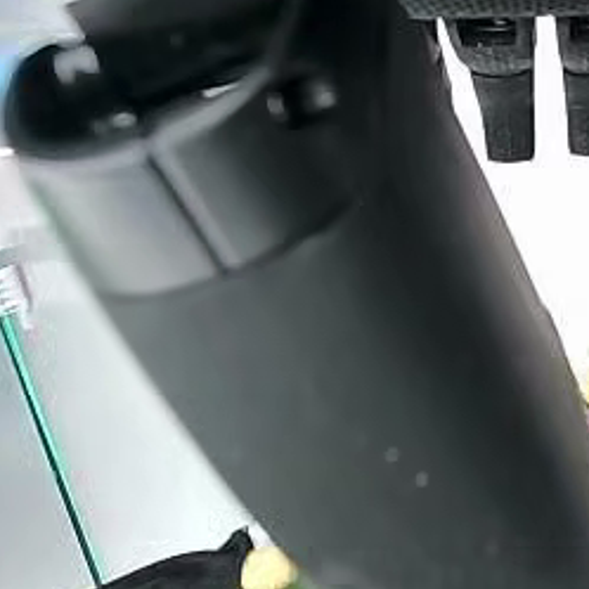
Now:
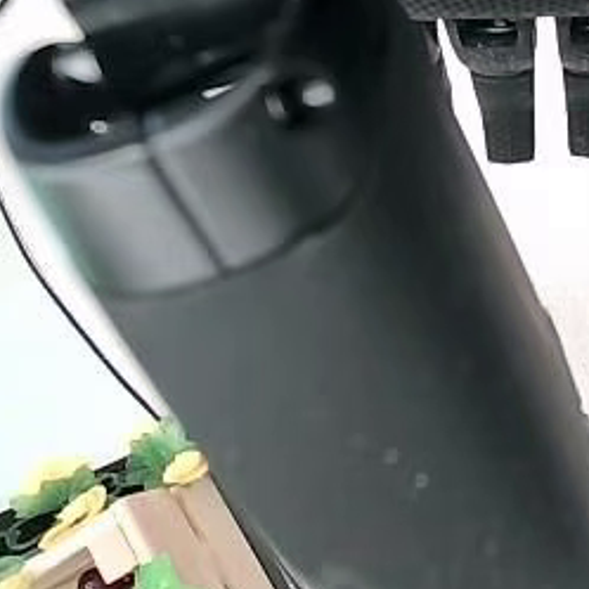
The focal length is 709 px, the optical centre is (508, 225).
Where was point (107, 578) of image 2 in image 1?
hidden
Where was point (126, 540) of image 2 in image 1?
hidden
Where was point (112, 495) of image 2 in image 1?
hidden
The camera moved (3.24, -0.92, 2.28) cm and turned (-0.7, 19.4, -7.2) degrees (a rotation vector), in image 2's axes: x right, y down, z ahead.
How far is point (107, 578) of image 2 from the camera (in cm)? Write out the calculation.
Same point in image 1: hidden, so can't triangulate
Estimated depth ≈ 41.9 cm
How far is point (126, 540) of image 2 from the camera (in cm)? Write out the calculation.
Same point in image 1: hidden, so can't triangulate
Estimated depth ≈ 43.0 cm
